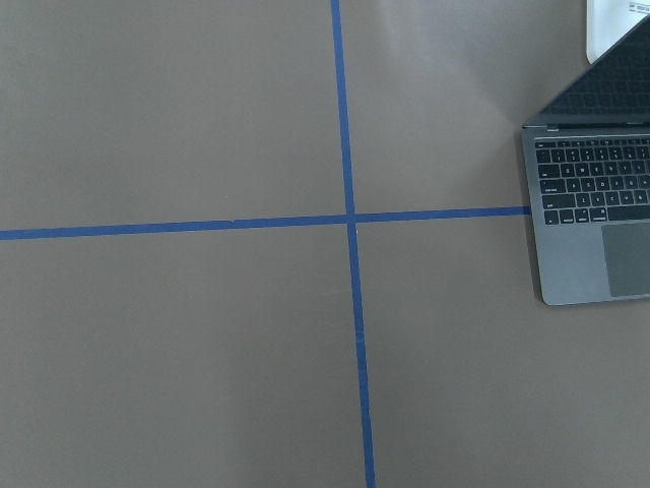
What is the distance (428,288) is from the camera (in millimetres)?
538

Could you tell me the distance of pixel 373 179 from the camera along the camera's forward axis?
0.546 metres

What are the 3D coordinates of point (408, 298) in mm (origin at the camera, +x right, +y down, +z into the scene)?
(95, 59, 534)

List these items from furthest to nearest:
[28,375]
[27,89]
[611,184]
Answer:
[611,184]
[27,89]
[28,375]

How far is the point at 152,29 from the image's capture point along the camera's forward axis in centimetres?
53.8

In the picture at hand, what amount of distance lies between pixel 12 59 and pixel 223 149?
25.1cm

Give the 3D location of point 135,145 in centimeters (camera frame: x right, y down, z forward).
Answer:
(-20.9, -11.0, 52.1)

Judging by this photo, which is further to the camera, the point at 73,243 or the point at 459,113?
the point at 459,113

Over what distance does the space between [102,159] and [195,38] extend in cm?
17.4

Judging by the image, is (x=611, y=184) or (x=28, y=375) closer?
(x=28, y=375)

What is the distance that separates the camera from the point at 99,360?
492mm

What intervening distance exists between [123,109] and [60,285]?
0.203 meters

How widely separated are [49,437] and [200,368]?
0.164 meters

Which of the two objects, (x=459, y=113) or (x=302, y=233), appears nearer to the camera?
(x=302, y=233)

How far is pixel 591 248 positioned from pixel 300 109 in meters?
0.381

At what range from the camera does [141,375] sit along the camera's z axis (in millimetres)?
494

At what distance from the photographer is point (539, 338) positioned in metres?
0.545

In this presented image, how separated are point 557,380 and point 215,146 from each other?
0.472 meters

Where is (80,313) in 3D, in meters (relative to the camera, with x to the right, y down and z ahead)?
(-0.257, 0.071, 0.495)

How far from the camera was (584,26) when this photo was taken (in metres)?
0.599

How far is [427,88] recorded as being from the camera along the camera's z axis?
566mm

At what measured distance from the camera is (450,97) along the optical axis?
56.8 centimetres

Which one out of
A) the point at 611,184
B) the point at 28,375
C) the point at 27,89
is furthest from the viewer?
the point at 611,184
